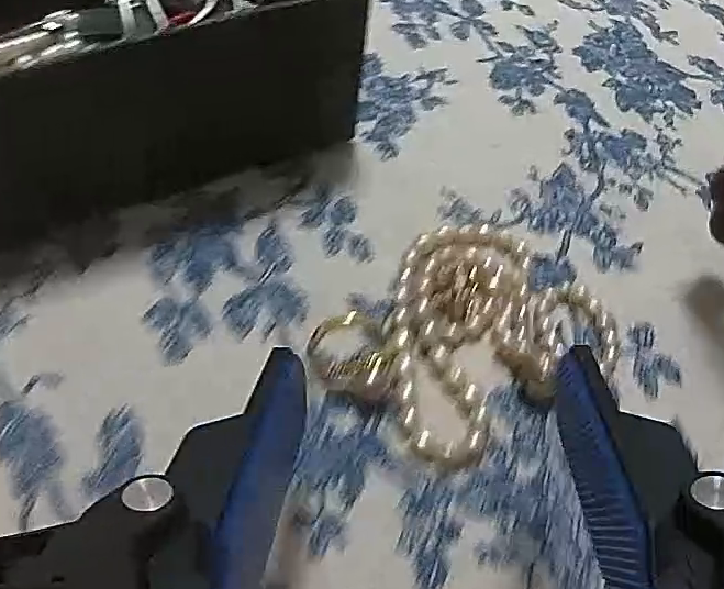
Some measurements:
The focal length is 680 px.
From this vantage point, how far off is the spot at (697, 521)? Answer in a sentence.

The camera is separated from the spot at (697, 521) by 7.3 centimetres.

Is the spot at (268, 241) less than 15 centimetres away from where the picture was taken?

nope

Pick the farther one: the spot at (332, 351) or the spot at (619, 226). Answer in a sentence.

As for the spot at (332, 351) and the spot at (619, 226), the farther away is the spot at (619, 226).

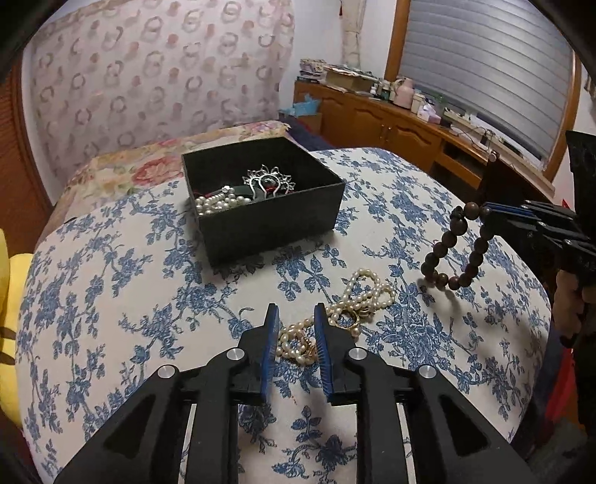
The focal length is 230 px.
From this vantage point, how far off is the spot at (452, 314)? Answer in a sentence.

The camera is separated from the spot at (452, 314) by 17.6 centimetres.

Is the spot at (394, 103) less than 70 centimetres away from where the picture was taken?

nope

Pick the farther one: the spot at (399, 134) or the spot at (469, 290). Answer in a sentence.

As for the spot at (399, 134) and the spot at (469, 290), the farther away is the spot at (399, 134).

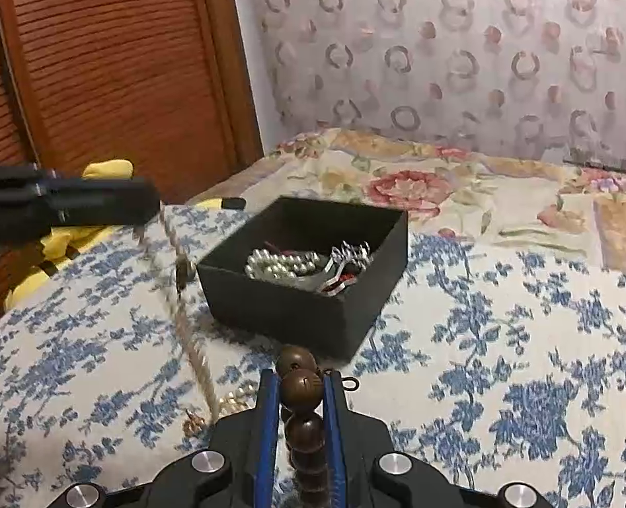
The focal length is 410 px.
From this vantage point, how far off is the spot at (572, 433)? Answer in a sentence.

The camera is separated from the spot at (572, 433) by 19.4 centimetres.

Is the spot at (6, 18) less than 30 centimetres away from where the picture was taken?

nope

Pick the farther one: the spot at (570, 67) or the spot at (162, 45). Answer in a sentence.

As for the spot at (570, 67) and the spot at (162, 45), the farther away is the spot at (570, 67).

